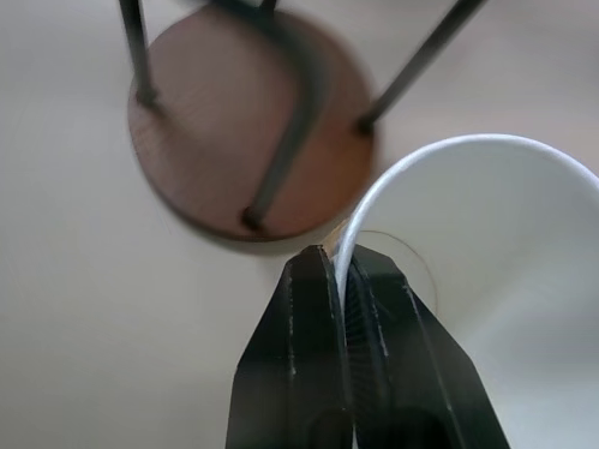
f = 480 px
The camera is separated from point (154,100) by 7 in.
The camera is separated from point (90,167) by 7 in.
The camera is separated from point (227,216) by 7 in.
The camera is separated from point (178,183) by 7 in.
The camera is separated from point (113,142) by 7 in.
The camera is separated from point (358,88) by 8 in.
